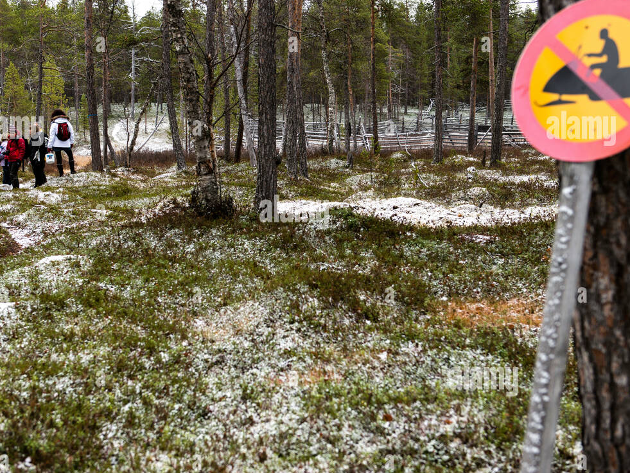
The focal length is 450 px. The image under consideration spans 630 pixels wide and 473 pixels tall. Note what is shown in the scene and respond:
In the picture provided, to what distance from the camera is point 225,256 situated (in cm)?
888

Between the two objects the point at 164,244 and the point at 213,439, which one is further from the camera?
the point at 164,244

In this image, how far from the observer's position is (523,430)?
4.03m

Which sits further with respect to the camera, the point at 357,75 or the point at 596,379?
the point at 357,75

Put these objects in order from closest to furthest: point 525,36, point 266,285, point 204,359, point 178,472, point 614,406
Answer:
point 614,406
point 178,472
point 204,359
point 266,285
point 525,36

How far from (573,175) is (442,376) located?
3344 millimetres

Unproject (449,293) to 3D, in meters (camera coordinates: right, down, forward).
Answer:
(2.13, 0.91, 7.22)

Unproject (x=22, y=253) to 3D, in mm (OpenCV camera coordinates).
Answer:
(-6694, 389, 9865)

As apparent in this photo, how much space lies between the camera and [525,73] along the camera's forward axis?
229 cm

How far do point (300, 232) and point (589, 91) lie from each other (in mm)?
8020

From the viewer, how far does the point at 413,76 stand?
64.3 metres

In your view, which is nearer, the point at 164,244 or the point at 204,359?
the point at 204,359

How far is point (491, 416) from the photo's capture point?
427cm

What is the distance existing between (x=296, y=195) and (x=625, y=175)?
13.1 meters

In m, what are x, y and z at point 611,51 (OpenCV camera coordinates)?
(1.36, -0.85, 2.13)

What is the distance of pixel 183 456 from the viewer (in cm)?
380

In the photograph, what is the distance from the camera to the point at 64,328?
583 centimetres

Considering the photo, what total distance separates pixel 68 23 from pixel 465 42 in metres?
38.8

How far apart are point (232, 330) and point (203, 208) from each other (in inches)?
226

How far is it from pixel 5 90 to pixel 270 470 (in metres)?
53.5

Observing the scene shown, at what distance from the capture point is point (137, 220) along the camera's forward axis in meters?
11.8

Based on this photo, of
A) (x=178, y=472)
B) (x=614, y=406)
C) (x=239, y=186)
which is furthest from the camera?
(x=239, y=186)

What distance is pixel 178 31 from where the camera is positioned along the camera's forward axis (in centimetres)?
1002
